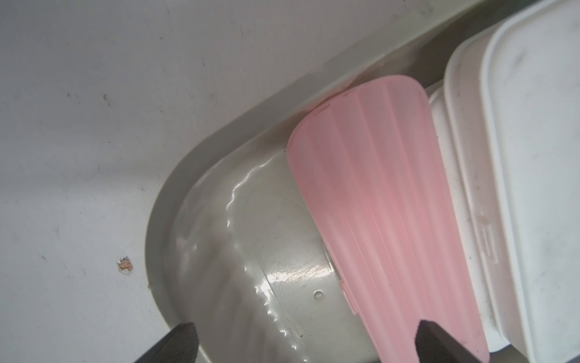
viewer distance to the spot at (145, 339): 16.7 cm.
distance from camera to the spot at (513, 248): 13.1 cm.
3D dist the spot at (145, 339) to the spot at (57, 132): 14.5 cm.
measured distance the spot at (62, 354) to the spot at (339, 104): 24.8 cm.
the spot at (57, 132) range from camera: 13.0 cm.
